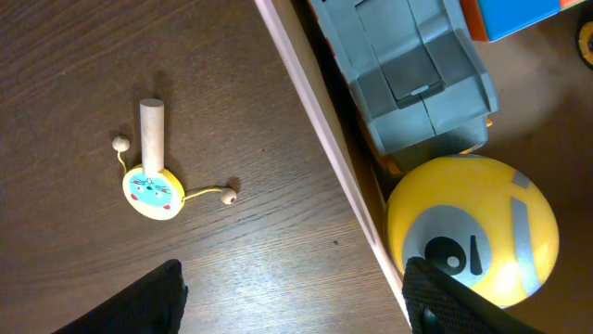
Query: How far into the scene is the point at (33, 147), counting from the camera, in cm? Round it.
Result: It's 26 cm away.
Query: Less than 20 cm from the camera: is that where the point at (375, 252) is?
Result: yes
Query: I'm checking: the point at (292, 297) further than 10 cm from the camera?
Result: yes
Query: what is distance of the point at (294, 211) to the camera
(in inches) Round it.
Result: Its depth is about 9 in.
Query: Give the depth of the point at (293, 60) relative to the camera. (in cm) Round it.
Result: Its depth is about 9 cm.
